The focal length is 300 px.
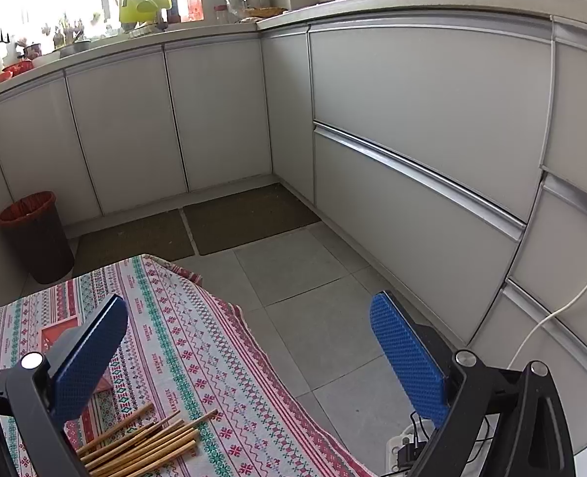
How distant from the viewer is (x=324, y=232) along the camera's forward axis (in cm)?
115.5

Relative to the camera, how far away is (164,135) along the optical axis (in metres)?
1.09

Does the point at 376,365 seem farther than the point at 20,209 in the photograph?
No

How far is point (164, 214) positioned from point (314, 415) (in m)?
1.06

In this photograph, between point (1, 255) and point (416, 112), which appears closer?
point (416, 112)

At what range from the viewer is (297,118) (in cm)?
103.8

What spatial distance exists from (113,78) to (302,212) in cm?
94.4

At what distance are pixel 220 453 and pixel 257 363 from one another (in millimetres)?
151

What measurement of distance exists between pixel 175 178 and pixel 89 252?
1.621 feet

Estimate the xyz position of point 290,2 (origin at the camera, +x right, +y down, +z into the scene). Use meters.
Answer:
(0.031, -1.194, 1.207)

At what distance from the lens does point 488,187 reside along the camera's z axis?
0.46m

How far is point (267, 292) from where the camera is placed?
0.90 m

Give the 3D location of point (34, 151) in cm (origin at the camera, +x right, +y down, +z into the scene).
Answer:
(-101.9, -33.2, 83.8)

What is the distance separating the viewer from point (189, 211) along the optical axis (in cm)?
129.7

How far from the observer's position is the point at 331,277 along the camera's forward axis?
0.96 m

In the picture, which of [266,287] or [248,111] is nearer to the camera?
[266,287]

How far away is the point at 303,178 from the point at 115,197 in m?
0.80

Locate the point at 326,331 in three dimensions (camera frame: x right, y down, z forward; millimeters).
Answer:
(91, 246, 780)

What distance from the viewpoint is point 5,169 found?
0.80m

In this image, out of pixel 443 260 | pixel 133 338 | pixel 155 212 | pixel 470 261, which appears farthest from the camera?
pixel 155 212

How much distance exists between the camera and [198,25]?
133.1cm

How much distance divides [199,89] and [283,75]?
1.131 feet

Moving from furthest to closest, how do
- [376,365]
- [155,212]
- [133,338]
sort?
1. [155,212]
2. [376,365]
3. [133,338]
